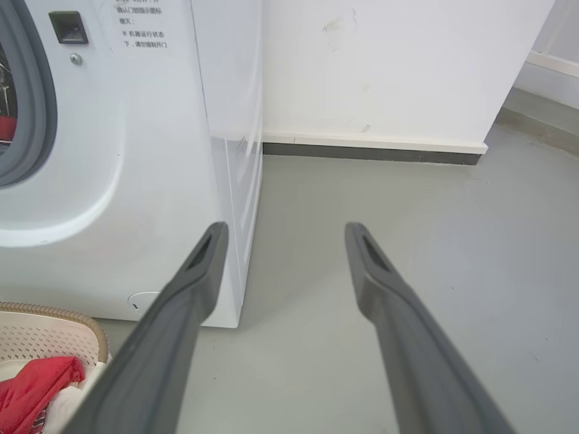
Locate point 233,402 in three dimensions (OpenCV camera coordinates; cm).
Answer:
(-8.8, 29.2, 46.3)

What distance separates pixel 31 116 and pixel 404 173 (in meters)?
0.877

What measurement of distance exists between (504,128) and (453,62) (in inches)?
23.06

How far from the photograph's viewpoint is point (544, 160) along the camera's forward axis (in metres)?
0.991

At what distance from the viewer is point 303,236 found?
0.719 metres

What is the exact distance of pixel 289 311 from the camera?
1.898 feet

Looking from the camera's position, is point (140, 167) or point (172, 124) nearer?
point (172, 124)

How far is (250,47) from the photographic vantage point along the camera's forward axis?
1.586 ft

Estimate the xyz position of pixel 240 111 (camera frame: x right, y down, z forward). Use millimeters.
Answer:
(-69, -149, 413)

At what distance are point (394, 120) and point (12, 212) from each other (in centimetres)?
86.6

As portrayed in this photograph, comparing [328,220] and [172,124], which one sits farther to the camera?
[328,220]

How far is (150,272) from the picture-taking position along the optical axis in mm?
401

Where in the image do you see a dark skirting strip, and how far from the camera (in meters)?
(373, 150), 0.930 meters

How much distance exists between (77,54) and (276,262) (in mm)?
512

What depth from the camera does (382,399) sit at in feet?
1.557

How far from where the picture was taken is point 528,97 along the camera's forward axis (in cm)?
122.6

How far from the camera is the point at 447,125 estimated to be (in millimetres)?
862

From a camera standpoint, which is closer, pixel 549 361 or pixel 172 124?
pixel 172 124
